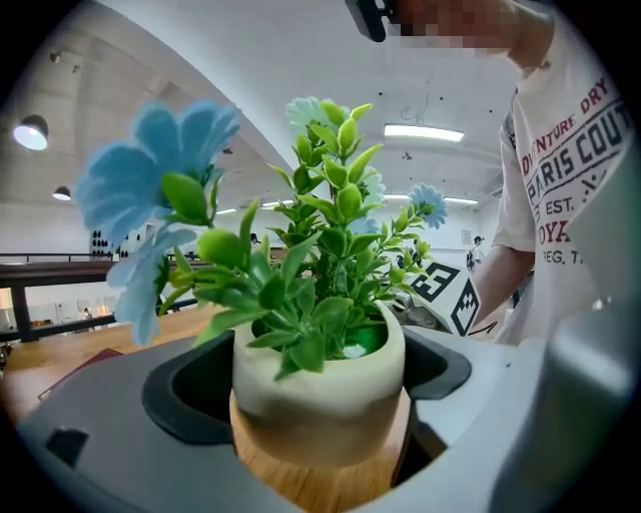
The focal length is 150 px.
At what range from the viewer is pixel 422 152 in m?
2.458

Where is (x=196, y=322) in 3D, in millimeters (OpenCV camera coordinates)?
(-480, 257, 483)

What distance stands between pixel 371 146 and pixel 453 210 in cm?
414.1

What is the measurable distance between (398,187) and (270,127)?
13.510 feet

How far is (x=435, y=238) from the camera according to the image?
4402mm

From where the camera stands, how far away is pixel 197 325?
1.516 ft

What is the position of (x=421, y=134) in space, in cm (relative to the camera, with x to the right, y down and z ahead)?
(141.7, -168.5, 148.6)

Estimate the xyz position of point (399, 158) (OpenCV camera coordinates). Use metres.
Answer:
(1.828, -2.219, 2.796)

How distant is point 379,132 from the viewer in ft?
7.345

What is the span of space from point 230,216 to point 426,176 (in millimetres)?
6278

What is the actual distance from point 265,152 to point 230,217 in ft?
14.483

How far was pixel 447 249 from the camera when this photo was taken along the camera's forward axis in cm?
437.2

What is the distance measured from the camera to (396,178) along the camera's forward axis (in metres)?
3.598

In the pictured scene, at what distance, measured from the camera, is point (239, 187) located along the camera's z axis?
4.068 meters

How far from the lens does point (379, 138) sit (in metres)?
2.378

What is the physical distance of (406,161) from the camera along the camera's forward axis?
2.848 meters
